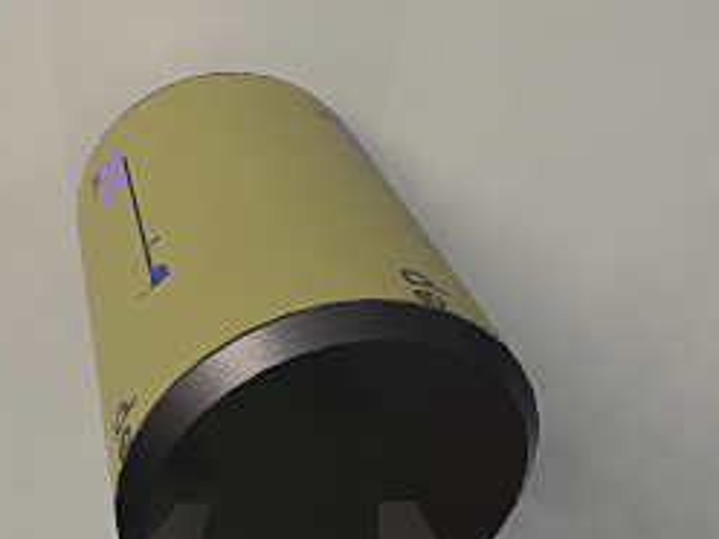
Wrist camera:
Give the depth of the can located at [288, 354] relative to the camera. I need it in metres. Answer in a sentence.
It's 0.138 m away.
Please report how much more distance separates the camera from point [610, 184] than from point [416, 496]. I need it in metres. Answer in a sentence.
It's 0.118 m farther away.
Give me the range from the camera to point [33, 137]. I need it in metres. Tell me briefly.
About 0.224 m.
What's farther from the viewpoint: point [181, 256] or point [465, 247]? Answer in a sentence.
Point [465, 247] is the more distant one.
Find the distance between point [445, 123] and the camera. I need it in metres. Tell me briefly.
About 0.252 m.
depth from camera for point [592, 349]
I need it in metres. Tell me briefly.
About 0.309 m.
If I drew a straight line from the can located at [288, 354] to point [33, 137], how long would it be? I need it in metres. Answer in a sentence.
I'd say 0.115 m.
Please estimate how far point [445, 123] lies from point [465, 247]. I need it in metres. Answer in a sentence.
My estimate is 0.039 m.
